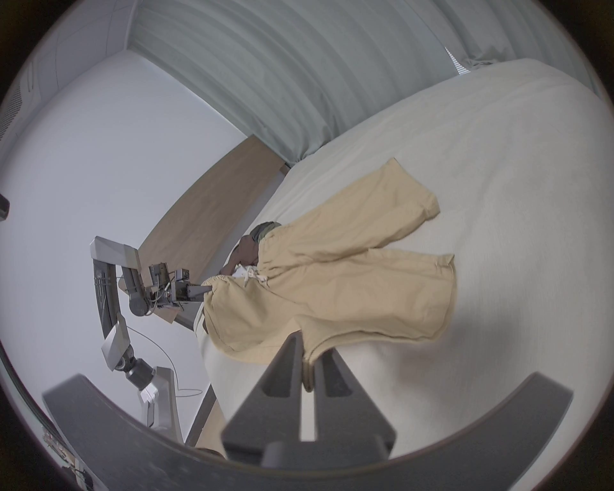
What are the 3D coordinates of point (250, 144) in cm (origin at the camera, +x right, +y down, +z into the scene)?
(-47.5, -86.2, 122.9)

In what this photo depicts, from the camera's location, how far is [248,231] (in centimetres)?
96.1

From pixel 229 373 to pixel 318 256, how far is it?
1.152ft

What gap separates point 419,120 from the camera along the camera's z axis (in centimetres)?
39.5

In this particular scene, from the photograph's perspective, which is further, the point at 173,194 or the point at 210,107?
the point at 210,107

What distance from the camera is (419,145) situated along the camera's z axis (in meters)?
0.319

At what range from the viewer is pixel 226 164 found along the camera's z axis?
109.2 centimetres

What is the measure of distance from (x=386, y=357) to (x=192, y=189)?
4.096ft

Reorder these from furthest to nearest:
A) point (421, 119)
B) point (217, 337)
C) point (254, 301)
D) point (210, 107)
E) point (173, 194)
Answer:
1. point (210, 107)
2. point (173, 194)
3. point (421, 119)
4. point (254, 301)
5. point (217, 337)

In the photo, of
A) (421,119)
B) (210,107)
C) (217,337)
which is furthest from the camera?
(210,107)

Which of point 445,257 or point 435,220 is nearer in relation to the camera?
point 445,257

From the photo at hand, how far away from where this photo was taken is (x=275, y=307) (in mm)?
312

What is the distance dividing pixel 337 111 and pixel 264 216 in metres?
0.875

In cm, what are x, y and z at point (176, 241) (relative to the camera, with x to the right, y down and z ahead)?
(-77.6, -2.6, 83.1)

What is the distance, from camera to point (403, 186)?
0.882ft

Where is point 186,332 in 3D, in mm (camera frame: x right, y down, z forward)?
(-715, 518, 785)

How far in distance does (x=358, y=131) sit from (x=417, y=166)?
69.0 centimetres

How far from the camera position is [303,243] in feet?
1.154

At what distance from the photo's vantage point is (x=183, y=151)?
0.945 m

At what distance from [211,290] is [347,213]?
0.365m

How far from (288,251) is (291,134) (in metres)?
1.228

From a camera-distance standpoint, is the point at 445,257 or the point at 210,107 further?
the point at 210,107

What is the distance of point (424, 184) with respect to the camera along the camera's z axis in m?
0.246
